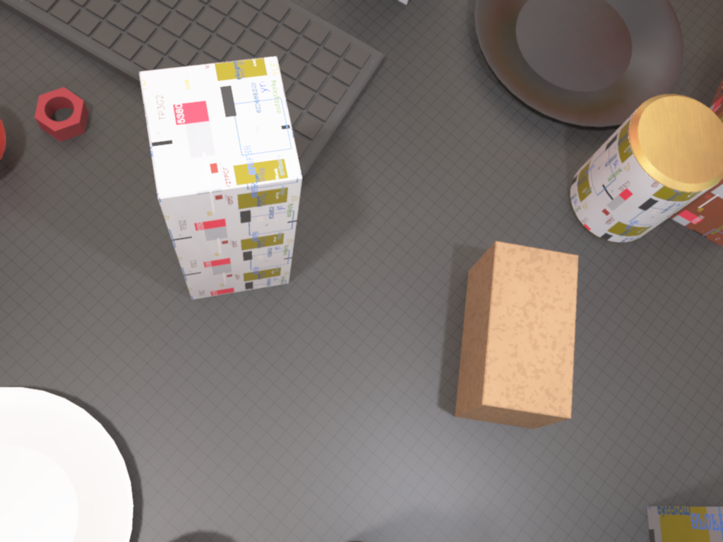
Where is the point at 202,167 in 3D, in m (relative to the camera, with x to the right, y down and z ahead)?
(-0.078, -0.051, 0.367)

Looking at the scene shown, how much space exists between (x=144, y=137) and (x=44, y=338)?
0.168 m

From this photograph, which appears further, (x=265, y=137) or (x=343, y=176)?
(x=343, y=176)

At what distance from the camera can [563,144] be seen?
2.026 feet

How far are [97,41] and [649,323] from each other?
0.481m

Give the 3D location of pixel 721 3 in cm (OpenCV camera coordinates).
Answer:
(33.2, -24.7, 68.4)

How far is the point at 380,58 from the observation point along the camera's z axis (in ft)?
1.980

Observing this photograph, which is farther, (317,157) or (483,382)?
(317,157)

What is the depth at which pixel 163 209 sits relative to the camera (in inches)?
14.68

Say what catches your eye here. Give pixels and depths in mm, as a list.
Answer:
- can (649, 168): 495 mm

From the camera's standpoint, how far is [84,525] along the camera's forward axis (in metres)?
0.479

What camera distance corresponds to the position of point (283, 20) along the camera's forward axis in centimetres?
60.2

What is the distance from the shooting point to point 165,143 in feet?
1.207

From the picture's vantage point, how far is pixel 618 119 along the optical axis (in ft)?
2.008

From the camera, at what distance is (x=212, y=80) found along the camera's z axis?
1.252 feet

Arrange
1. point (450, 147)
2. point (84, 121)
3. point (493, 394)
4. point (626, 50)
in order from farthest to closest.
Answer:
point (626, 50) → point (450, 147) → point (84, 121) → point (493, 394)

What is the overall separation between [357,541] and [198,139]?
0.938 ft

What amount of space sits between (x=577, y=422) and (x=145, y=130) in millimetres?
394
